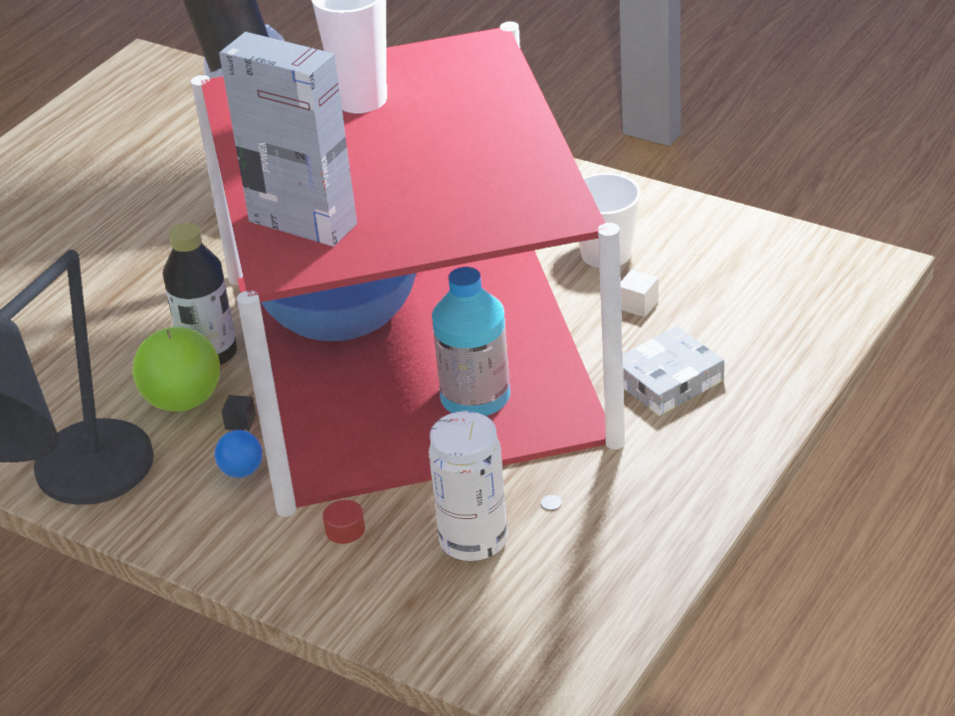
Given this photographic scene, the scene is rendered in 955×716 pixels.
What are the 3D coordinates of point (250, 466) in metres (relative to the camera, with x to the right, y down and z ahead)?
(-0.210, 0.101, 1.764)

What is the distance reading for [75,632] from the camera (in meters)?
2.744

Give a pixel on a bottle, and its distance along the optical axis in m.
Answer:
(198, 290), 1.855 m

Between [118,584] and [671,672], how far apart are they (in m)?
0.826

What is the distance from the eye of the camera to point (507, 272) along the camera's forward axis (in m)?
1.992

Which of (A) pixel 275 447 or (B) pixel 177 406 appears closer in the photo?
(A) pixel 275 447

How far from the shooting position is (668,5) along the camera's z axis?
3.425 metres

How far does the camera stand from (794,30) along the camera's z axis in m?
3.919

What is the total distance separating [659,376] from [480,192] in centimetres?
26.8

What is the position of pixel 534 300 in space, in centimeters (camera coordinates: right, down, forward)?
(5.8, -5.8, 195.2)

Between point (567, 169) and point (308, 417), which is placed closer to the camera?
point (567, 169)

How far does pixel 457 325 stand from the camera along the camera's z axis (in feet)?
5.761

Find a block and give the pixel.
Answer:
(639,292)

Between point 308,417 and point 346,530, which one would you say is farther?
point 308,417

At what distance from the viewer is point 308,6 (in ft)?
13.582

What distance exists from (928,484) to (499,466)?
139.6 centimetres

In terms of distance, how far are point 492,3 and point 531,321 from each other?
2.286m

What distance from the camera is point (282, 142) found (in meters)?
1.596

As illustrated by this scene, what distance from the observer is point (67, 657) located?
270.7 centimetres
